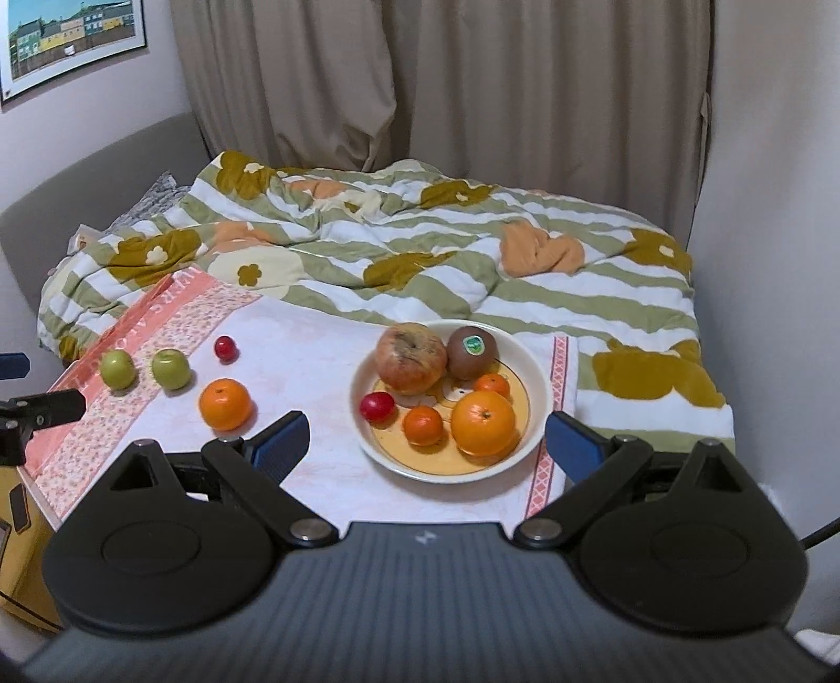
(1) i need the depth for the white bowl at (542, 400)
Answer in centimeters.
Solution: 36 cm.
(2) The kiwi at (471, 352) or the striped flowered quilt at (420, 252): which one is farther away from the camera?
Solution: The striped flowered quilt.
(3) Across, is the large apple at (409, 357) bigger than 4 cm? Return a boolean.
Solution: True
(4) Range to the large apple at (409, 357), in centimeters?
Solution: 36 cm.
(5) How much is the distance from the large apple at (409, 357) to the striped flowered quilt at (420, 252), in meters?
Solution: 0.66 m.
